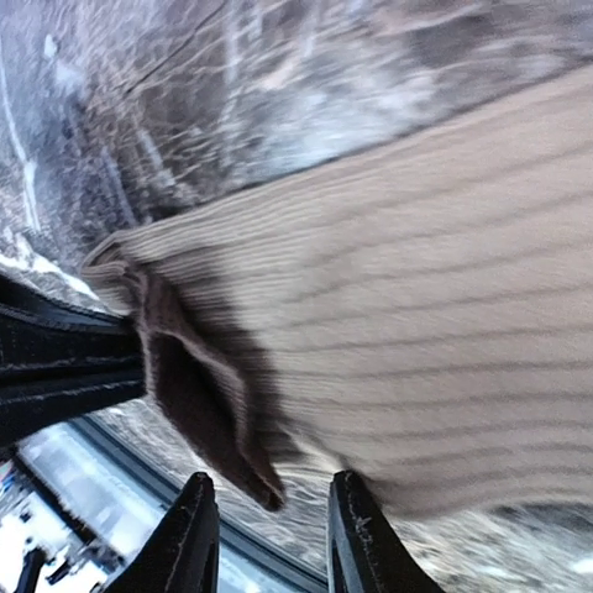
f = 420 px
how far left-right is the plain tan ribbed sock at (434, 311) relative to the hand
(Unit: inches)
Answer: Right: 1.0 inches.
what is distance of the plain tan ribbed sock to the camera
(Unit: inches)
Answer: 2.6 inches.
